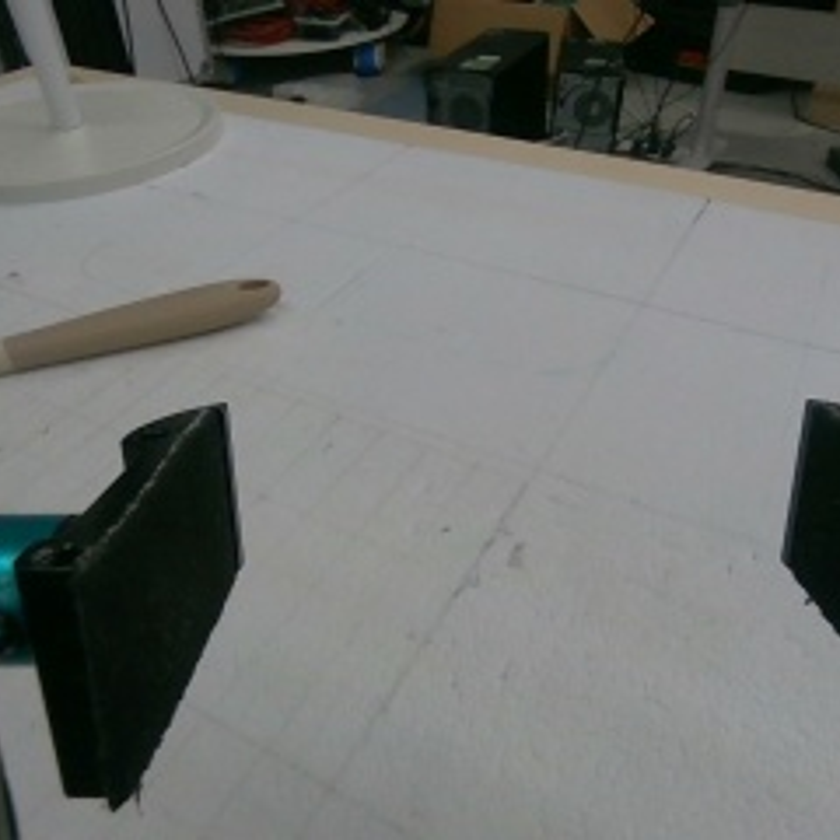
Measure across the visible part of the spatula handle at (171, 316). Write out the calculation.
True span ≈ 11.5 cm
Endpoints: (11, 357), (279, 290)
Span in pixels = √((279 − 11)² + (357 − 290)²) = 276 px
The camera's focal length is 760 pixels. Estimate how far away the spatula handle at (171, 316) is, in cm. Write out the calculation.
Depth = focal length × true span / span in pixels = 760 × 11.5 / 276 = 31.7 cm
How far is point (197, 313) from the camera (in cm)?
33.4
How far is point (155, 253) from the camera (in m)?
0.407
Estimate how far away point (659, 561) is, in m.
0.239
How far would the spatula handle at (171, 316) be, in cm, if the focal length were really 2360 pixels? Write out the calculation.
Depth = focal length × true span / span in pixels = 2360 × 11.5 / 276 = 98.3 cm
